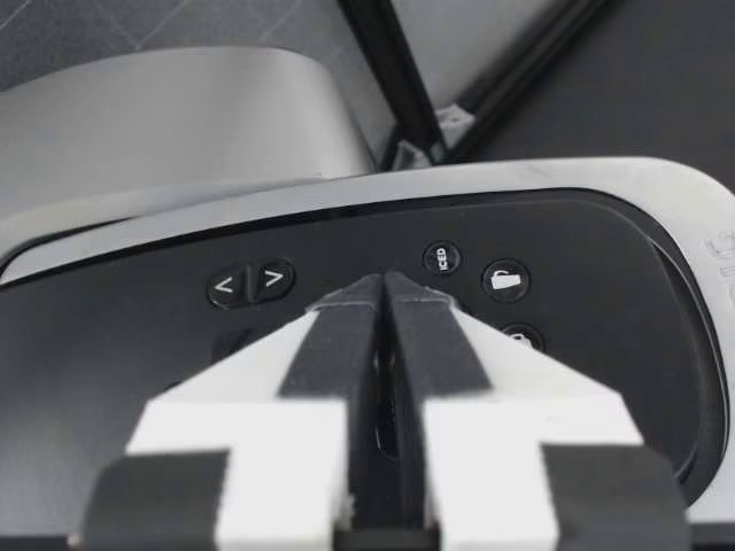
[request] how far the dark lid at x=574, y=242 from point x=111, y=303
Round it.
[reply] 0.11 m.
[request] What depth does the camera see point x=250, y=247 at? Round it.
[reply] 0.18 m.
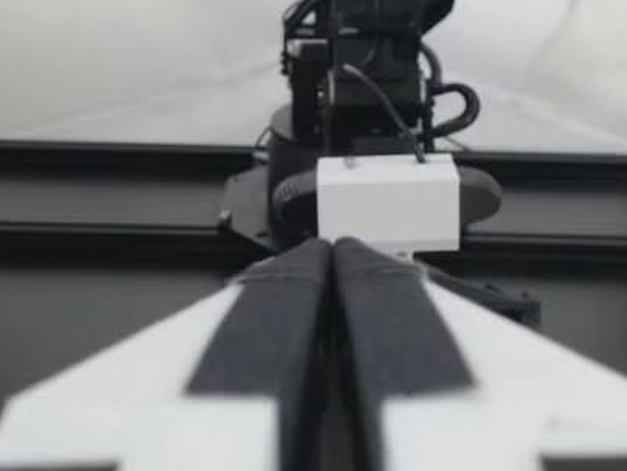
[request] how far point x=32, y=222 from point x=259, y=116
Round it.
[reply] 0.25 m.
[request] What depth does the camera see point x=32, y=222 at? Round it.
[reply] 0.73 m.
